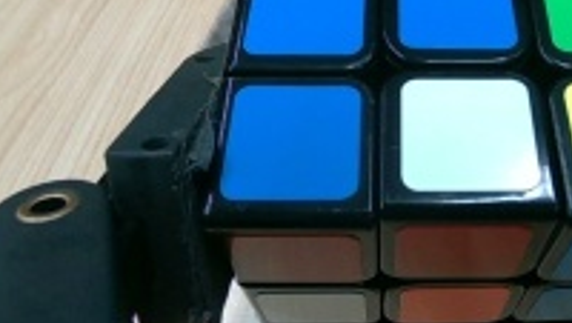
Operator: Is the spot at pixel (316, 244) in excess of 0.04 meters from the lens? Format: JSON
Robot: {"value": true}
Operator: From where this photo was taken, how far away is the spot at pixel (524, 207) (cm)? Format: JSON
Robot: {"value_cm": 7.1}
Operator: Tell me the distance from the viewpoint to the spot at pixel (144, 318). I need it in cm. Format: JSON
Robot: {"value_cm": 8.5}
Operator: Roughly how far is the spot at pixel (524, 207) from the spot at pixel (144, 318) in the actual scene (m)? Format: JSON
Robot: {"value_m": 0.050}
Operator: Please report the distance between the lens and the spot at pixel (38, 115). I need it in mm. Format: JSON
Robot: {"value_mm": 273}
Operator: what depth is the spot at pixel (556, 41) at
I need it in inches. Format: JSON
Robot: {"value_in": 3.1}
